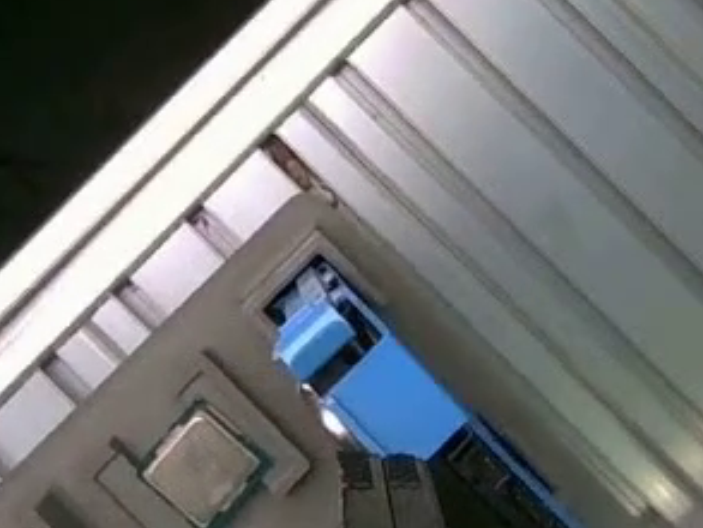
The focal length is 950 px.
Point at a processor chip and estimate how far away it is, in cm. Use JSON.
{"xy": [205, 469], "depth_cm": 34.2}
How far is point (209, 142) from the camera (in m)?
0.369
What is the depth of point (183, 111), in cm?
36.9
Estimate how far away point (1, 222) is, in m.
1.170
